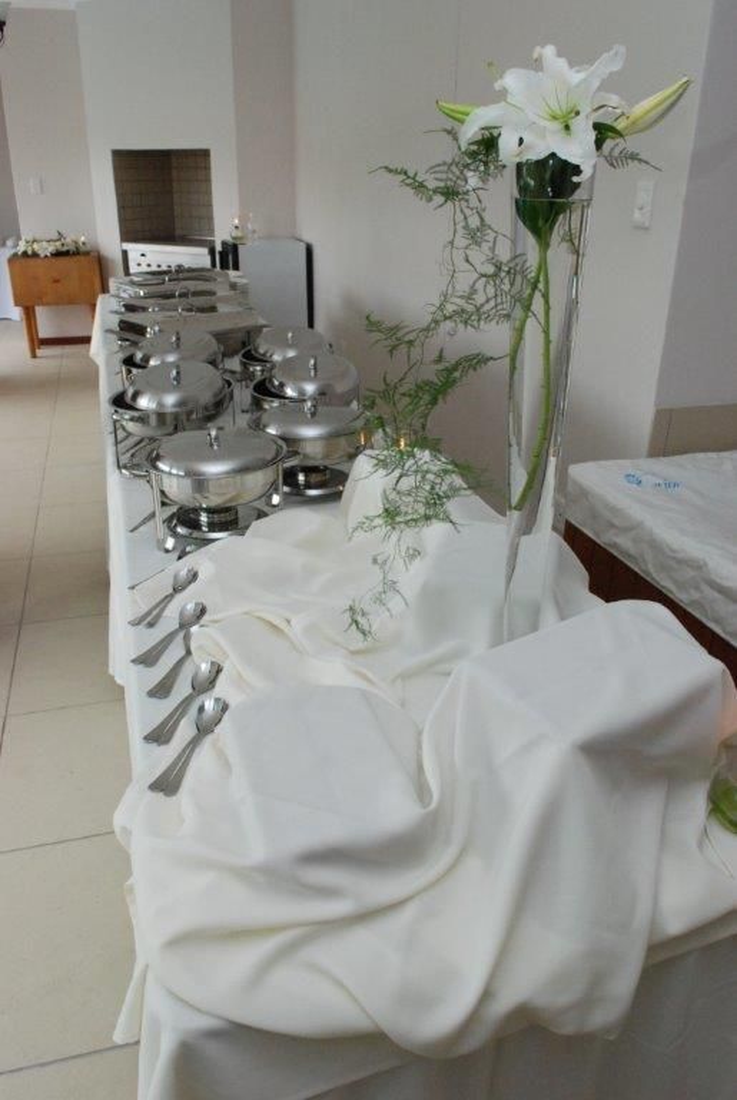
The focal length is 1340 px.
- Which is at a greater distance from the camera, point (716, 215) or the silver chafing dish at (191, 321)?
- The silver chafing dish at (191, 321)
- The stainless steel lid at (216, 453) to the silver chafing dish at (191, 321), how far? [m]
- 1.8 m
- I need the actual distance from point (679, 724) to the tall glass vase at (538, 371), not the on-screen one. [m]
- 0.6 m
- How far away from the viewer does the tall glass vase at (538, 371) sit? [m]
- 2.1 m
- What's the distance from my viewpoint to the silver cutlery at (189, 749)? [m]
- 2.2 m
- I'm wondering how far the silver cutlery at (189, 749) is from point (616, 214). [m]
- 2.3 m
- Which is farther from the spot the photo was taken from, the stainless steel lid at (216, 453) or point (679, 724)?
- The stainless steel lid at (216, 453)
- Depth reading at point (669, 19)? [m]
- 3.4 m
